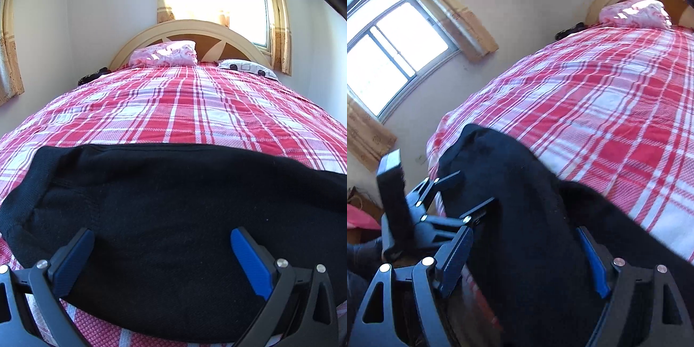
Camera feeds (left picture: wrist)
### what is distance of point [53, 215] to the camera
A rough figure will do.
10 centimeters

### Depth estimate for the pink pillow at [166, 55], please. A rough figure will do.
103 centimeters

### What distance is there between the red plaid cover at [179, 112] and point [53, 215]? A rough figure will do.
26 centimeters

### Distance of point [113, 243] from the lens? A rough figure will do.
9 centimeters

